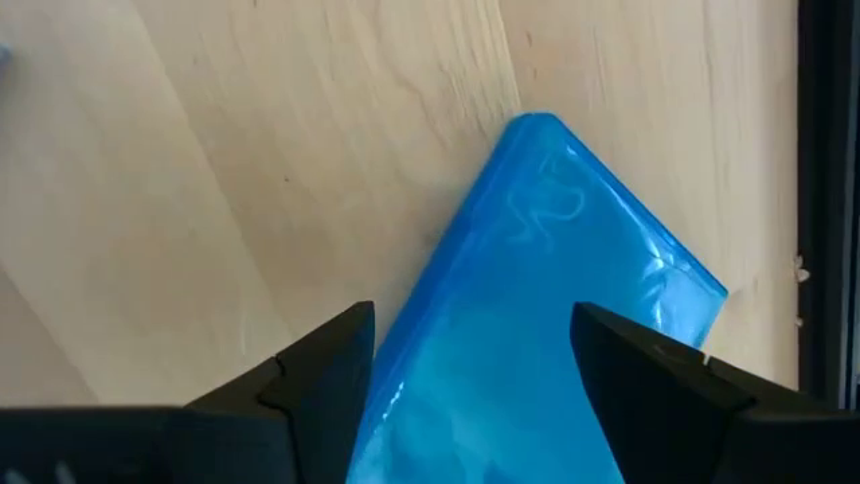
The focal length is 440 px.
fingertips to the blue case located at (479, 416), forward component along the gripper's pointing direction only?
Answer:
2.4cm.
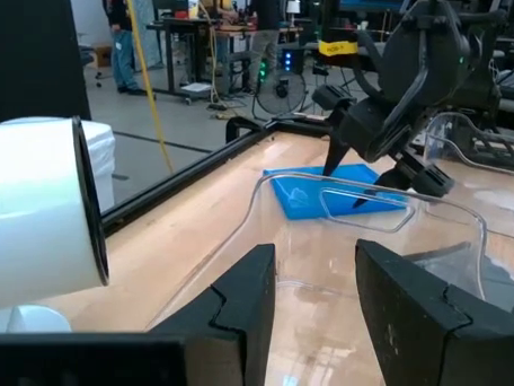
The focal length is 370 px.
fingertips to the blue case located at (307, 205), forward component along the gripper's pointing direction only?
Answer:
33.1cm.
